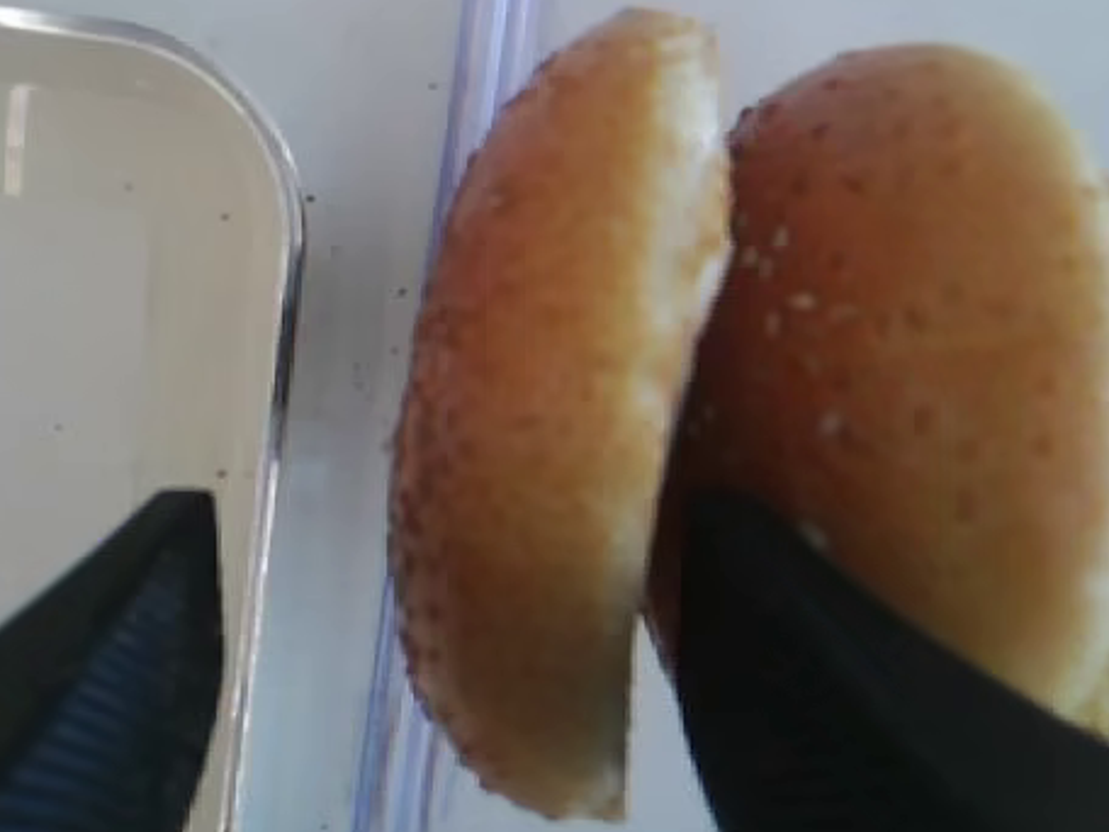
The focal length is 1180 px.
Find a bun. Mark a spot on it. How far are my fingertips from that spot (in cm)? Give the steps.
Where the fingertips would meet: pixel (450, 568), depth ≈ 12.2 cm
Bun: pixel (584, 239), depth ≈ 10.2 cm
Ahead = object depth - fingertip depth = 10.2 - 12.2 = -2.0 cm
Right of the fingertips ≈ 1.2 cm
Down from the fingertips ≈ -3.2 cm
Distance = √(ahead² + right² + down²) = √((-2.0)² + 1.2² + (-3.2)²) = 4.0 cm
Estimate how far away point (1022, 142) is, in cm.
11.1
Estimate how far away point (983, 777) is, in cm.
6.9
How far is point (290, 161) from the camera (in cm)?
19.5
